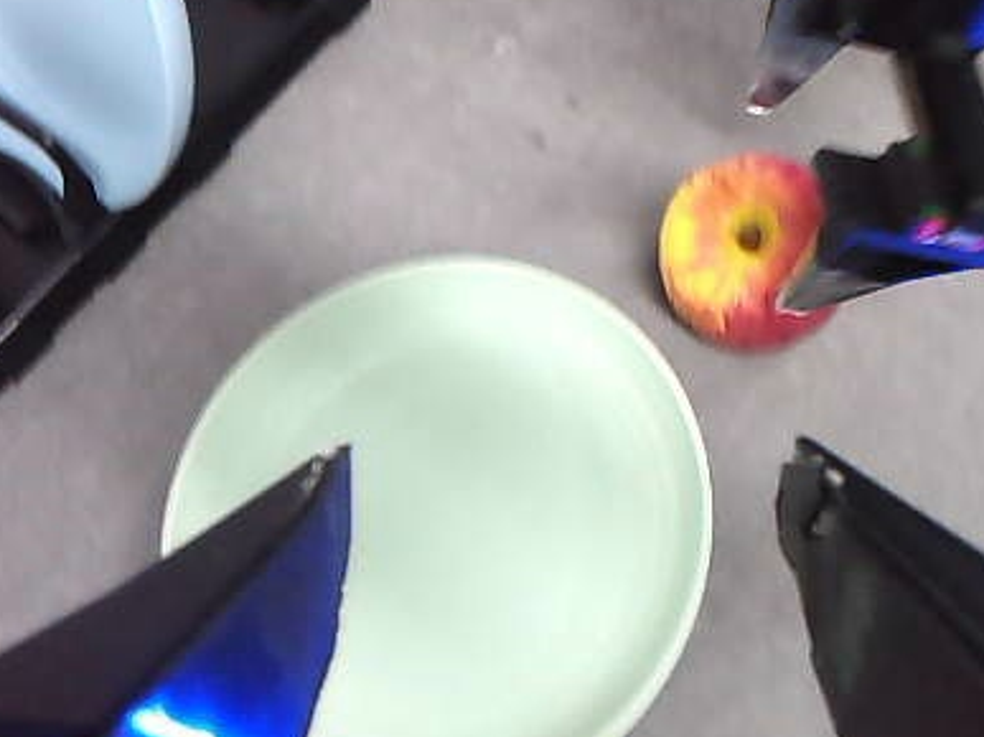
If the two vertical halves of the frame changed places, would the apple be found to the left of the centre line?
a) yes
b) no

a) yes

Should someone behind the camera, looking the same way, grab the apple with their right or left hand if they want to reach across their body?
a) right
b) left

b) left

